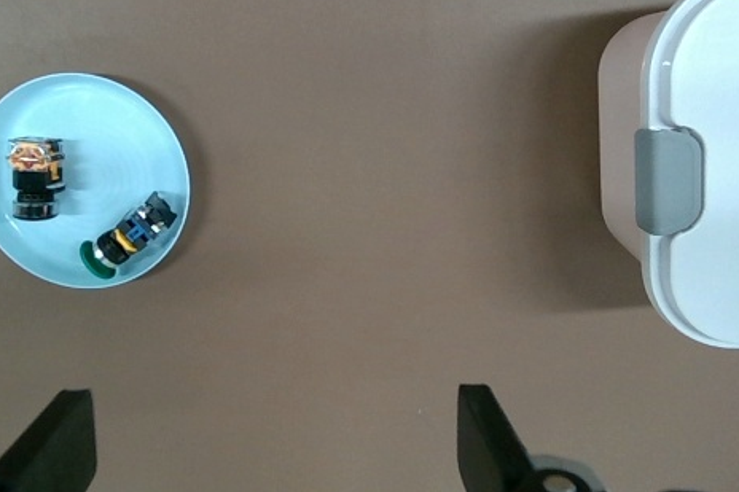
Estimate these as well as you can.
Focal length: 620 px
The light blue plate near (125, 152) is on the left or the right of the end effector?
left
camera to the light blue plate near (125, 152) distance pls
0.523 m
vertical offset, wrist-cam image, gripper line to the light blue plate near (125, 152)
0.044 m up
